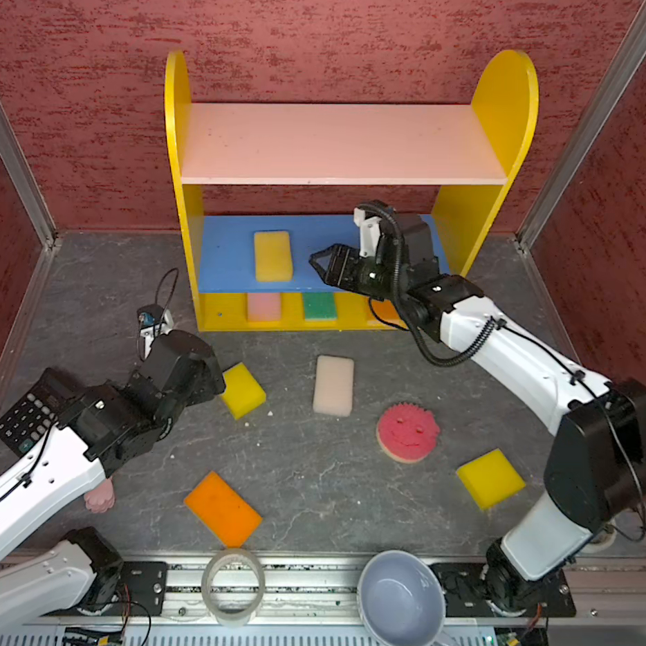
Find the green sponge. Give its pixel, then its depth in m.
(316, 306), 1.063 m
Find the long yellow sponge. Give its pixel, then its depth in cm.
(272, 248), 98.8 cm
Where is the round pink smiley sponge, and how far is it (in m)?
(407, 432), 0.883 m
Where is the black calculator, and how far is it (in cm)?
(50, 384), 94.6 cm
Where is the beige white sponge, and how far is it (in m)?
(333, 394), 0.942 m
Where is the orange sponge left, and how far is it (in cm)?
(212, 498), 82.4 cm
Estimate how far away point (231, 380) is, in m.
0.953
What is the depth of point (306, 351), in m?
1.031
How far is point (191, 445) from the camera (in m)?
0.898
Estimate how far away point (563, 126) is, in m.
1.046
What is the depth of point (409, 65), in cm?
93.4
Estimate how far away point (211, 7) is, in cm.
85.2
